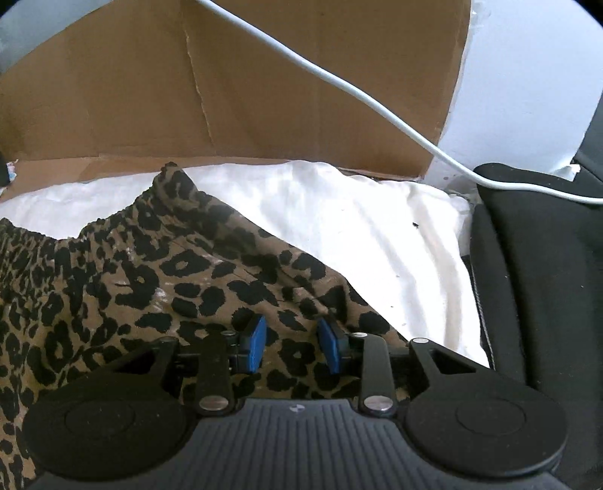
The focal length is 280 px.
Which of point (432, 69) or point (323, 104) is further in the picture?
point (323, 104)

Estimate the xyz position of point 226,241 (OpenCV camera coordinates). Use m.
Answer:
(-0.053, -0.011, 0.186)

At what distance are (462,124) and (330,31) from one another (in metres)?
0.140

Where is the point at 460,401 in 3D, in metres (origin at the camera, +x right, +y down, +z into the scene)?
(0.036, 0.033, 0.051)

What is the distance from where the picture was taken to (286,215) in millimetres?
226

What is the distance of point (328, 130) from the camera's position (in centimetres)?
23.7

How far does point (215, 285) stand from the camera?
6.69 inches

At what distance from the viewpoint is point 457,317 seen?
0.580 feet

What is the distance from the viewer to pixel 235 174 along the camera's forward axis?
0.792 feet

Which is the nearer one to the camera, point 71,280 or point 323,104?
point 71,280

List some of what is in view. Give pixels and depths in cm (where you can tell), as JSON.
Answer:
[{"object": "white cable", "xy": [341, 83]}, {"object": "sheet", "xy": [358, 225], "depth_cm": 21.5}]

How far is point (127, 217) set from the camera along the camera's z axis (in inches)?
7.55

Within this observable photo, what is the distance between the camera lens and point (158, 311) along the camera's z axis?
0.513ft

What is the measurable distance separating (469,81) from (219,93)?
0.720 ft

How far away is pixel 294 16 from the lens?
0.139 metres

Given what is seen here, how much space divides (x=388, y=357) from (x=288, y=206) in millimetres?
171

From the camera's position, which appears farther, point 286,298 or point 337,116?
point 337,116

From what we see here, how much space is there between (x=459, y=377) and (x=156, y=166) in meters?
0.337
